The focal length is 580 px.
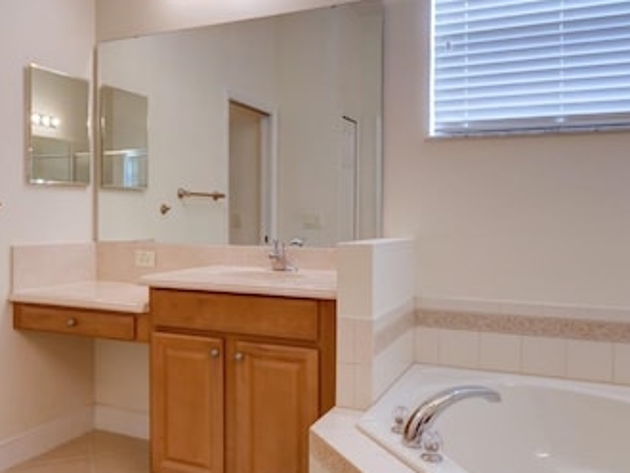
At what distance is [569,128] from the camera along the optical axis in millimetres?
2108

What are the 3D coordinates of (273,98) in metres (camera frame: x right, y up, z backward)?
(-0.18, 0.59, -2.47)

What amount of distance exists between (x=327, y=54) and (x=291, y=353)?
1.22 m

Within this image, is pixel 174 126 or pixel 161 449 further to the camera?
pixel 174 126

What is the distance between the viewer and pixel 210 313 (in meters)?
2.05

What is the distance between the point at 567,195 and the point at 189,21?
5.78 ft

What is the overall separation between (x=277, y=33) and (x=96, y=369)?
1.85 meters

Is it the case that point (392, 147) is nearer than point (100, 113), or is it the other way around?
point (392, 147)

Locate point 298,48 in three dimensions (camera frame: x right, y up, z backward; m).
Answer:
(-0.08, 0.79, -2.42)

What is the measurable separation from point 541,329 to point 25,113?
2245 millimetres

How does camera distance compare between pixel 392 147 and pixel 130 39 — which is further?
pixel 130 39

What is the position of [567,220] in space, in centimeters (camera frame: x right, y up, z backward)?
(88, 6, -212)

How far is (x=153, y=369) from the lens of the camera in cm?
215

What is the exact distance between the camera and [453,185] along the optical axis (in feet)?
7.38

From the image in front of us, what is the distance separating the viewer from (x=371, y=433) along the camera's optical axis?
158cm

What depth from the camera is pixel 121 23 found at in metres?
2.76

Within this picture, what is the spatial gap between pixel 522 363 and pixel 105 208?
199 centimetres

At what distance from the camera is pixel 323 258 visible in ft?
7.88

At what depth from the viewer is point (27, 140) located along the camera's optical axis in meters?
2.43

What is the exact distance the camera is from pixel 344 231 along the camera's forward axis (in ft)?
7.74

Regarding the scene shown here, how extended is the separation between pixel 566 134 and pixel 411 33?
682 millimetres
